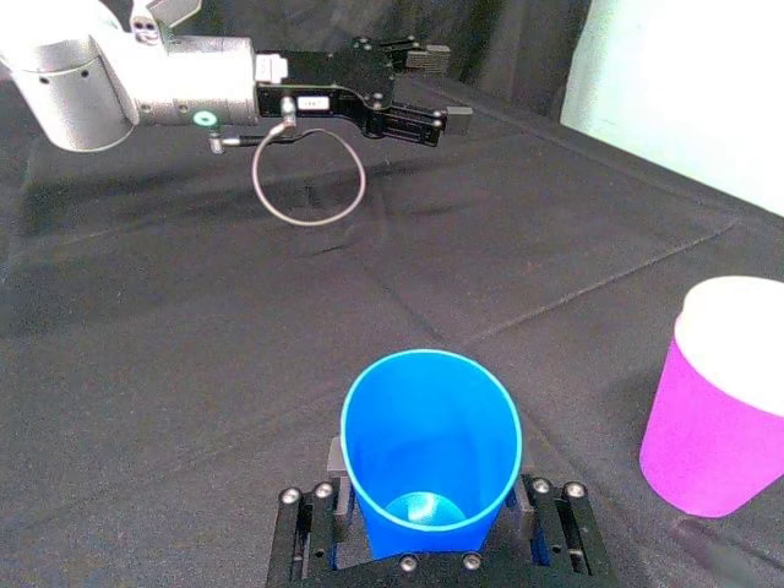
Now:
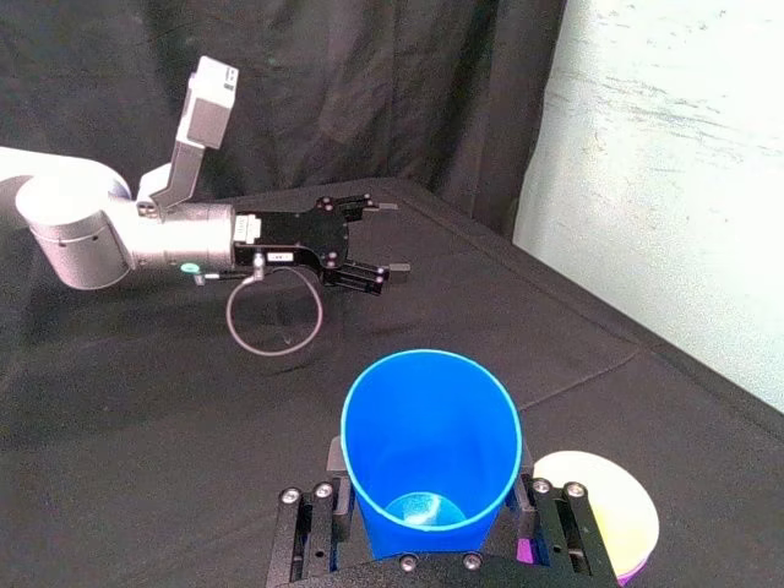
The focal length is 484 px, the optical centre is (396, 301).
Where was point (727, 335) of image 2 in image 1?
out of view
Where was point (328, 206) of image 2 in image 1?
[367, 46]
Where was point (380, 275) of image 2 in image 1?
[437, 118]
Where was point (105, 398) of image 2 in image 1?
[119, 284]
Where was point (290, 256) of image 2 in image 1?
[326, 102]
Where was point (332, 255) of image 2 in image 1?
[377, 96]
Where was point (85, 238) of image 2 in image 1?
[72, 71]
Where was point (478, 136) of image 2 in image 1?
[518, 18]
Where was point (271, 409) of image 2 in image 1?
[311, 289]
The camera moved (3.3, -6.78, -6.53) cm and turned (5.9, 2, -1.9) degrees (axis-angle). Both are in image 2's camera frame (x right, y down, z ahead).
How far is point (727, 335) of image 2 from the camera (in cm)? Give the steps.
In image 1: out of view, so can't triangulate
Depth ≈ 71.4 cm
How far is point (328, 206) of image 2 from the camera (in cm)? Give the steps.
In image 1: (367, 46)
Lens distortion: small
Corrected for the turn = (367, 46) rotated by (-5.9, -2, 1.9) degrees = (359, 105)
Disparity in y = 105 - 206 = -101 px
Pixels from centre = 105 - 301 = -196 px
Depth = (focal length · move down - pixels from centre · move ahead) / disparity = (484 · (-6.78) - (-196) · (-6.53)) / (-101) = (-3281.52 - 1279.88) / (-101) = -4561.4 / (-101) = 45.2 cm
